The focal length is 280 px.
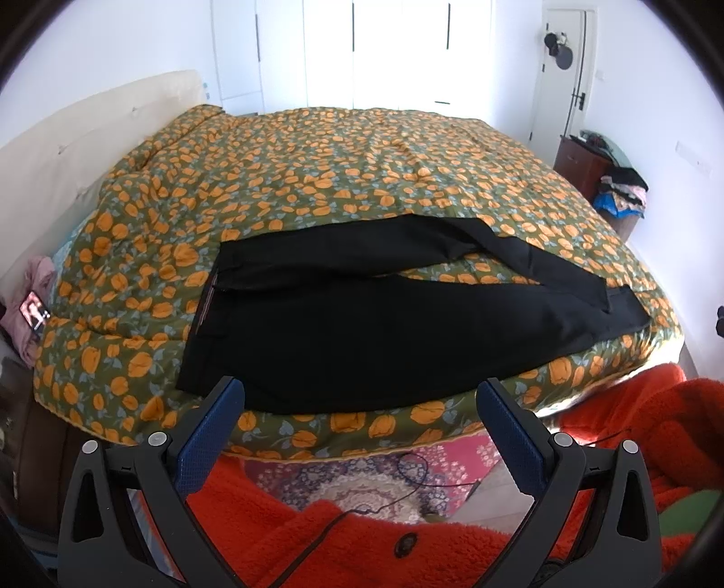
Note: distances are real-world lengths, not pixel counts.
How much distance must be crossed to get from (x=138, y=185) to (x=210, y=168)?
1.049 feet

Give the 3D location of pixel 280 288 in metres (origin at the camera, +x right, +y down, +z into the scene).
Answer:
(-0.128, -0.017, 0.446)

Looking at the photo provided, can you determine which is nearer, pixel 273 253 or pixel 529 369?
pixel 529 369

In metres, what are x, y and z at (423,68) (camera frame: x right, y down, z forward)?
(0.549, -1.960, 1.708)

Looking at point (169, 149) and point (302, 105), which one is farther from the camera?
point (302, 105)

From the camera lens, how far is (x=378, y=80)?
70.28 inches

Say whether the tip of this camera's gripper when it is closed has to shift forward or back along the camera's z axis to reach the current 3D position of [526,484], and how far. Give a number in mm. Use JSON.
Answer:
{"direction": "back", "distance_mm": 70}

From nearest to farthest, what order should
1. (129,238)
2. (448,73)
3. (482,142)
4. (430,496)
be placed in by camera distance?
(129,238) → (430,496) → (482,142) → (448,73)

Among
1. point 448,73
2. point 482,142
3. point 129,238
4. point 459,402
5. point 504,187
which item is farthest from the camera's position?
point 448,73

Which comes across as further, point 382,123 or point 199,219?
point 382,123

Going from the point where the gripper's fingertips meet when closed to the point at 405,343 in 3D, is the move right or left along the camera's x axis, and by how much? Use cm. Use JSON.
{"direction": "right", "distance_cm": 6.6}

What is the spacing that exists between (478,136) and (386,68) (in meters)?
1.262

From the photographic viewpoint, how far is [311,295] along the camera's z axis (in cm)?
43.6

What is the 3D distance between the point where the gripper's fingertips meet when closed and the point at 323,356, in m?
0.247

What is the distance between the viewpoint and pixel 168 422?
30.9 cm

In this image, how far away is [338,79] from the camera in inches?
69.38

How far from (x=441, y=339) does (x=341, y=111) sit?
1.550 m

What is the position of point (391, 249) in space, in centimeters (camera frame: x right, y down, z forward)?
(6.1, -9.2, 51.0)

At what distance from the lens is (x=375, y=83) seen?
1803mm

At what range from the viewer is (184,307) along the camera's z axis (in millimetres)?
437

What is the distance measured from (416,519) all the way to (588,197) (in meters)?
2.190

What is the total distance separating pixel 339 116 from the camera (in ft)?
4.348

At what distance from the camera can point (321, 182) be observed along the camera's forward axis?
73.9 centimetres

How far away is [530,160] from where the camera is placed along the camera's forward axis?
97.7 cm

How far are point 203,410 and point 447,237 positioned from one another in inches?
20.82

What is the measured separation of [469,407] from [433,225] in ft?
1.215

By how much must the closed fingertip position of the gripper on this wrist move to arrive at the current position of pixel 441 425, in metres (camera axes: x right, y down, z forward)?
(0.102, 0.120, 0.174)
